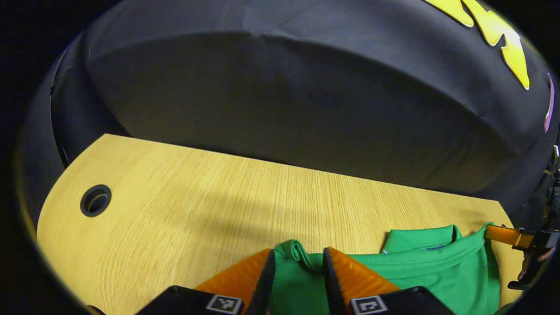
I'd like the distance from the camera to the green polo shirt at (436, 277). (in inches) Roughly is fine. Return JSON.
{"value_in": 4}
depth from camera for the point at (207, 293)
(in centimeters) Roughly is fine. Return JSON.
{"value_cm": 6}
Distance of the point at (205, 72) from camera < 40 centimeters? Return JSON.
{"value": true}
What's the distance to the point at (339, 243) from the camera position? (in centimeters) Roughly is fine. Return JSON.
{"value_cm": 16}
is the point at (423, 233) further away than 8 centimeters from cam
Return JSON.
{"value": true}
